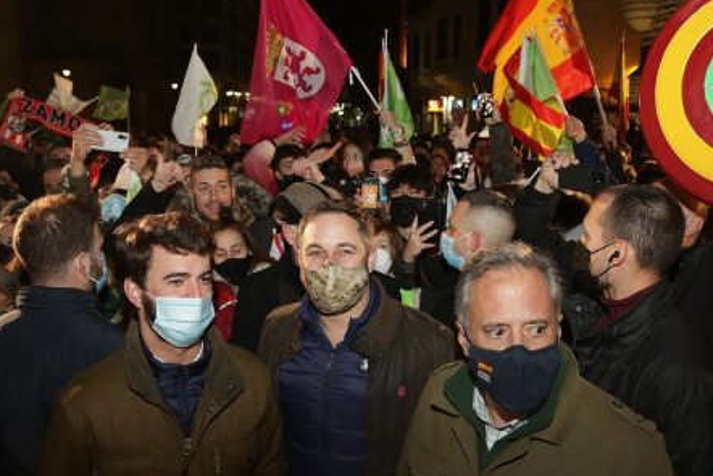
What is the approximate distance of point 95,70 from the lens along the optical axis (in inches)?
1907

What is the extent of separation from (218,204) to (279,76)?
2513 mm

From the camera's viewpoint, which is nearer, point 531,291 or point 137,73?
point 531,291

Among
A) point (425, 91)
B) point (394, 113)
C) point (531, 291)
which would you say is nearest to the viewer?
point (531, 291)

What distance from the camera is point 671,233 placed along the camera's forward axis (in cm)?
297

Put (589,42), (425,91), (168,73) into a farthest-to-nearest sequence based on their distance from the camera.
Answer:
(168,73) > (425,91) > (589,42)

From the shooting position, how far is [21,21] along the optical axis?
44.5 meters

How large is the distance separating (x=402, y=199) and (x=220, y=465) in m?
2.80

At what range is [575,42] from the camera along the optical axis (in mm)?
6892

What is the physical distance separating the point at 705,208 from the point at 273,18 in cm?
512

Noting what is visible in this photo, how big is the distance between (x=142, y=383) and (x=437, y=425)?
3.62 ft

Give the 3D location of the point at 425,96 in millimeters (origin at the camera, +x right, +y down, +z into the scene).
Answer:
(5089, -10478, 51892)

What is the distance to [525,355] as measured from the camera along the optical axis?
2.22 m

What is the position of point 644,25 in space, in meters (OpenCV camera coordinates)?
(9.42, -6.96, 22.61)

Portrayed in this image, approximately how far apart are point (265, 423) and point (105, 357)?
0.73 metres

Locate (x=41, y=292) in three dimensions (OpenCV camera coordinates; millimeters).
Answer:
(-1329, 232, 3054)

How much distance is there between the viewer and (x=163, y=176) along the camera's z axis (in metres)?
4.77

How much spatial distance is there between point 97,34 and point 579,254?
177ft

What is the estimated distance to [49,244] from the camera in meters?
3.16

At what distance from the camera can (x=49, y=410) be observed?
295 cm

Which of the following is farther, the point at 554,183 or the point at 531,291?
the point at 554,183

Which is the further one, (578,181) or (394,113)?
(394,113)

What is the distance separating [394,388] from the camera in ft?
10.1
